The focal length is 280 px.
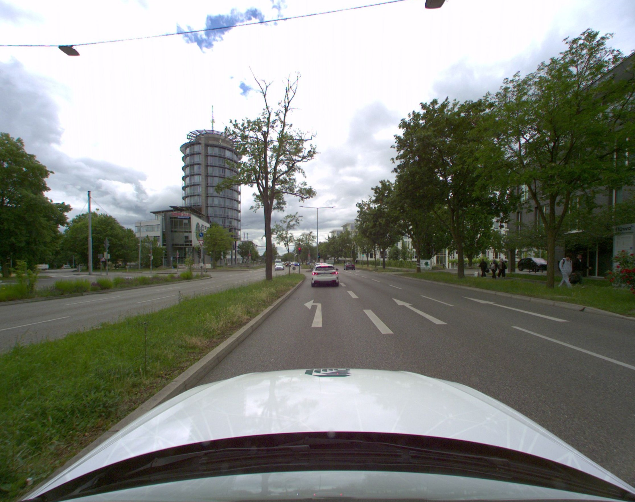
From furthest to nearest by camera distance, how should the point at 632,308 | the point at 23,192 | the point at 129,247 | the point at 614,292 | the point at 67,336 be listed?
1. the point at 129,247
2. the point at 23,192
3. the point at 614,292
4. the point at 632,308
5. the point at 67,336

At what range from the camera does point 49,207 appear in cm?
2873

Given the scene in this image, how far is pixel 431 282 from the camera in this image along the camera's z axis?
18.7m

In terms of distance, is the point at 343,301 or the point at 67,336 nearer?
the point at 67,336

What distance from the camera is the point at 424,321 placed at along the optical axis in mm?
6785

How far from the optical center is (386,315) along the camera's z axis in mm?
7675

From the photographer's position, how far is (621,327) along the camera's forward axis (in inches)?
225

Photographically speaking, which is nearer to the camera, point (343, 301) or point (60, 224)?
point (343, 301)

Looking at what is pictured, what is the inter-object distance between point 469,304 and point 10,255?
42357 millimetres

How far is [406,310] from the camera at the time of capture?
848 cm

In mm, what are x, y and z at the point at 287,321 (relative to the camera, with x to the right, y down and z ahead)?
(-782, 1855, 7270)

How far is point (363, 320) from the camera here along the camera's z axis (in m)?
7.19

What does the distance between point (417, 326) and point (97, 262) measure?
85.7 meters

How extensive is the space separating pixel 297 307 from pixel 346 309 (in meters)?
1.81

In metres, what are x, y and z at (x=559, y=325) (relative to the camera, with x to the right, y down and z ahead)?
(5.46, 1.67, 6.02)

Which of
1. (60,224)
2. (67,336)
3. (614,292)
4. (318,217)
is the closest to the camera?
(67,336)

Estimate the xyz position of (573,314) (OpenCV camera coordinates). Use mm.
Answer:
(6914, 1686, 7187)

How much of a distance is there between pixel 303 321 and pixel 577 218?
1669cm

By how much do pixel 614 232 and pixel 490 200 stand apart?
5.43 meters

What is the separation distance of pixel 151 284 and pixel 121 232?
5144cm

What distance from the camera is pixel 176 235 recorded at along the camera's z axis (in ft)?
250

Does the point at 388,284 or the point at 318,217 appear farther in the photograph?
the point at 318,217

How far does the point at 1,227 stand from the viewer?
93.3ft
